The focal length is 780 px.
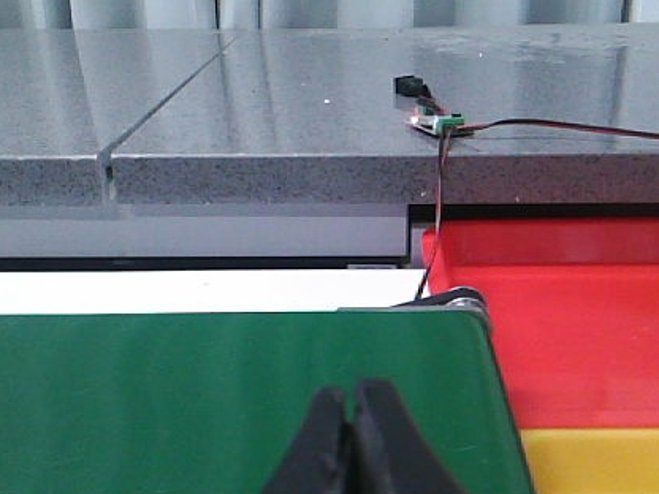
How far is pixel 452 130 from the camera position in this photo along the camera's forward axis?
0.591m

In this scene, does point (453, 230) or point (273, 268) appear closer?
point (453, 230)

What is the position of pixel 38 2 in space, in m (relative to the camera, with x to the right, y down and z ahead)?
(-0.436, -0.368, 1.181)

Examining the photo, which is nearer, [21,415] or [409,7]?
[21,415]

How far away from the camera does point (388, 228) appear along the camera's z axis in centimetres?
60.0

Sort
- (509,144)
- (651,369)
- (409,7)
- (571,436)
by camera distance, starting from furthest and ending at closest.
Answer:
(409,7) → (509,144) → (651,369) → (571,436)

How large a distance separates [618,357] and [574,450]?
129 millimetres

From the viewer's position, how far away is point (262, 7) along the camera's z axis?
115.6 cm

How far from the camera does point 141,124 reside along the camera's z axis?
2.153 ft

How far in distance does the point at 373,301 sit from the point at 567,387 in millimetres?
160

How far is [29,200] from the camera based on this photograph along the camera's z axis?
586mm

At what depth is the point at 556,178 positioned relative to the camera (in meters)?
0.557

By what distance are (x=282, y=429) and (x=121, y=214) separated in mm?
334

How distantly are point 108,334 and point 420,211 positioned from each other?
0.277 m

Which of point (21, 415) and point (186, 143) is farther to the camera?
point (186, 143)

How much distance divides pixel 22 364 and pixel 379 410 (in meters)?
0.303

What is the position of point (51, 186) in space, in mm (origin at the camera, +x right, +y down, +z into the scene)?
(-204, -45, 580)

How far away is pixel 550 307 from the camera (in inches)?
21.10

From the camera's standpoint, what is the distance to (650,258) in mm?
586

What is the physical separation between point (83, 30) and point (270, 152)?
0.715 meters

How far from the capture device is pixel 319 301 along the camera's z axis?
56.7 centimetres

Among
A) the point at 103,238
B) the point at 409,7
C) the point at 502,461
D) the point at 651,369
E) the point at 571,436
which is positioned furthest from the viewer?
the point at 409,7

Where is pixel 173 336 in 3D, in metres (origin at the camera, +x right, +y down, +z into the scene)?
(-0.076, 0.044, 0.383)
